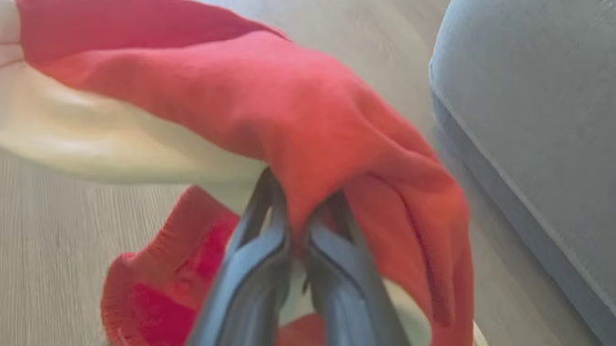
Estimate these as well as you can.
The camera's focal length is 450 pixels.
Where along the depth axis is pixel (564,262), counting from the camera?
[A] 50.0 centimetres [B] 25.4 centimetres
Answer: A
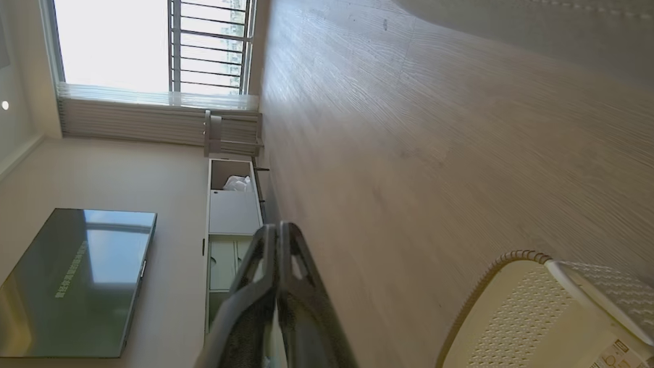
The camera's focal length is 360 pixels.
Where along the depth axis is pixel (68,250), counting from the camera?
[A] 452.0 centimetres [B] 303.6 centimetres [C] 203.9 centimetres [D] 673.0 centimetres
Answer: C
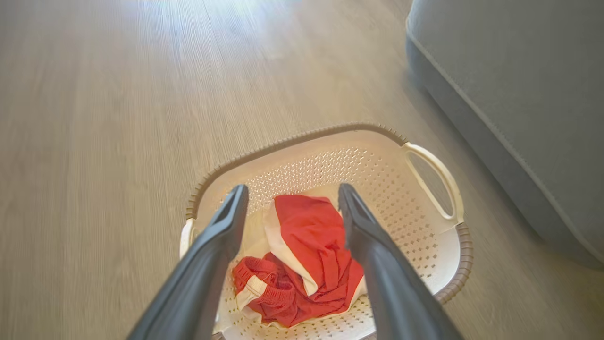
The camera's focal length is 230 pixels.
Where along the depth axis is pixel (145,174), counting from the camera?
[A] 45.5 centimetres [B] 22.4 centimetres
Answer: A
